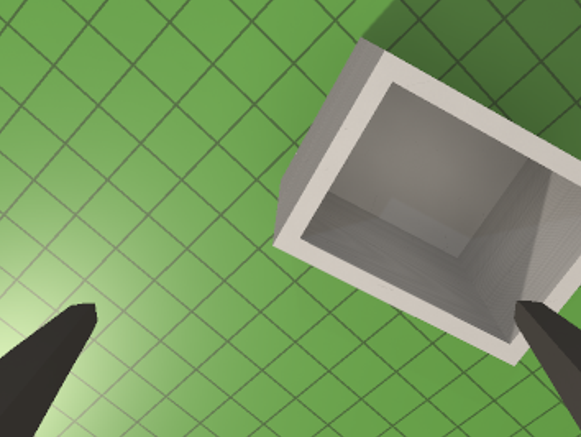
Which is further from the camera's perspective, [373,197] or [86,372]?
[86,372]

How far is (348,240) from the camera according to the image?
8.62 inches

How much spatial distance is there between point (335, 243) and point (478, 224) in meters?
0.099

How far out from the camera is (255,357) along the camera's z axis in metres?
0.306

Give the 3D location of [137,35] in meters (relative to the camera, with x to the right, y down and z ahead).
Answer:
(-0.070, -0.083, 0.244)

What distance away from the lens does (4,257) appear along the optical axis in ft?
0.942

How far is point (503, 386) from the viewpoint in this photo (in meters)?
0.310

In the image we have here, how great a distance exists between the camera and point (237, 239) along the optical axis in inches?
11.03

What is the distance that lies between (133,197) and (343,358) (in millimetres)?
143

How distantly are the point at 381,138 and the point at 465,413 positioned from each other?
0.556ft

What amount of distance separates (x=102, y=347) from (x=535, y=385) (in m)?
0.241

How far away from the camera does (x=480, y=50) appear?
0.799ft

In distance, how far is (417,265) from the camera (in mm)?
236

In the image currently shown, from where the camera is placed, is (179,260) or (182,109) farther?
(179,260)

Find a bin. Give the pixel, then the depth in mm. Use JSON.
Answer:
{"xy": [443, 204], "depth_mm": 268}

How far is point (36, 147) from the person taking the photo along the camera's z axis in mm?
265

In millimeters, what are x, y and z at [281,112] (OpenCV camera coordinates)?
(-4, -50, 256)
